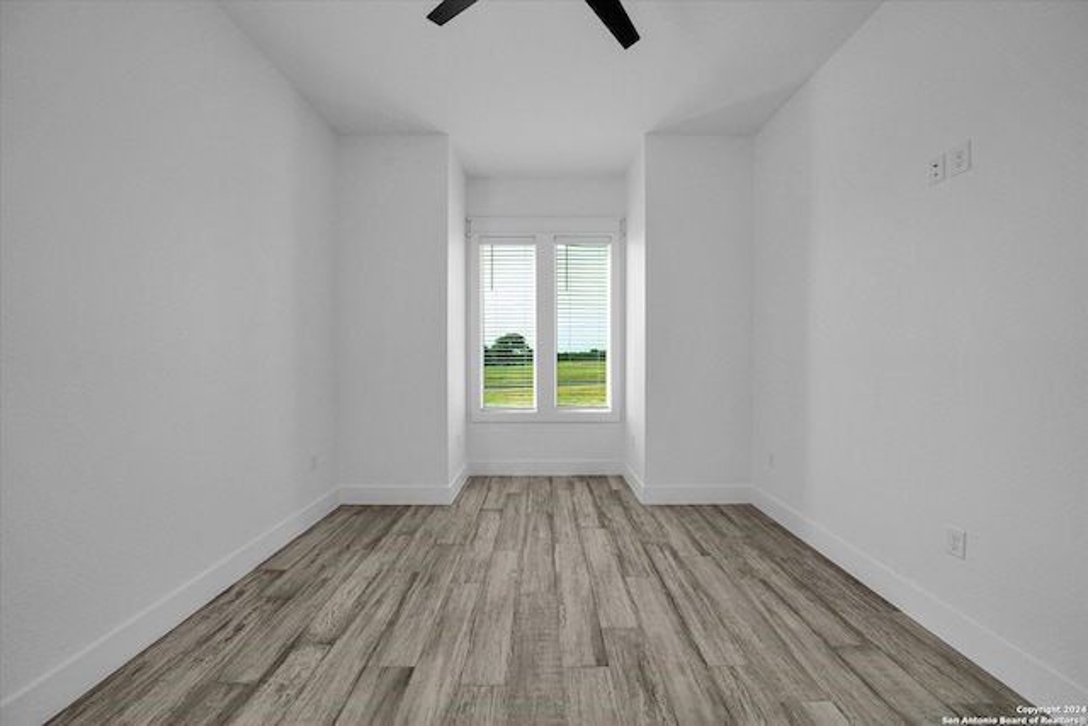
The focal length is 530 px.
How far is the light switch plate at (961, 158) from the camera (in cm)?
202.3
